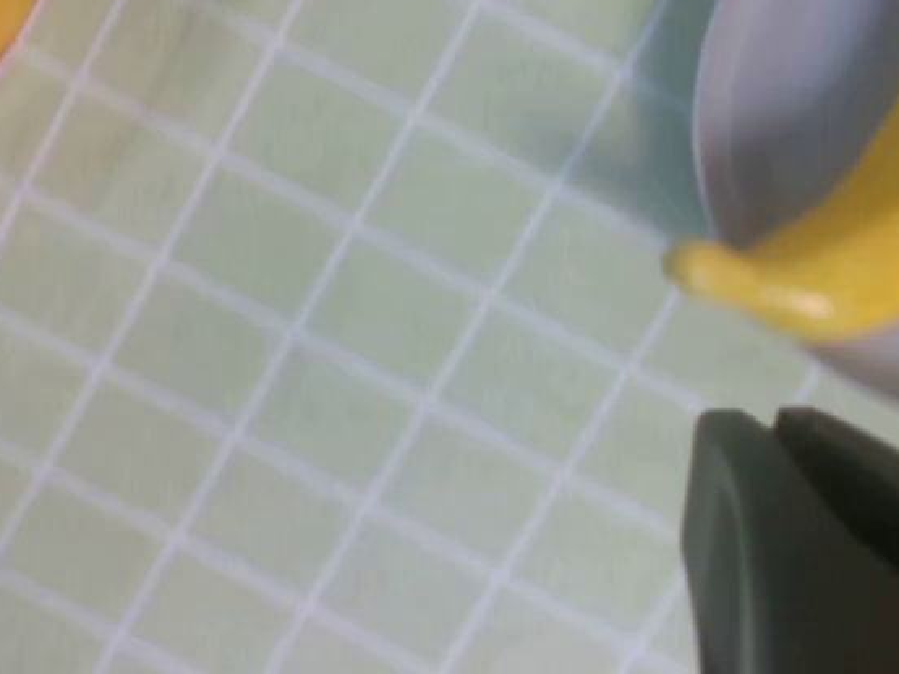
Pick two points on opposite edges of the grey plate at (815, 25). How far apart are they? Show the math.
Physical size ~ 5.7 cm
Edges: (710, 28), (894, 95)
Size in pixels = sqrt((894 - 710)**2 + (95 - 28)**2) = 196 px
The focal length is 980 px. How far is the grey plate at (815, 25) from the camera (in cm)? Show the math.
Depth = focal length * physical size / size in pixels = 980 * 5.7 / 196 = 28.5 cm
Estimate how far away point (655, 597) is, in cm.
30.8
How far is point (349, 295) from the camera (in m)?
0.307
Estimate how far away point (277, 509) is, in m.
0.314
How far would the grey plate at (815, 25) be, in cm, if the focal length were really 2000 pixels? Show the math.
Depth = focal length * physical size / size in pixels = 2000 * 5.7 / 196 = 58.2 cm
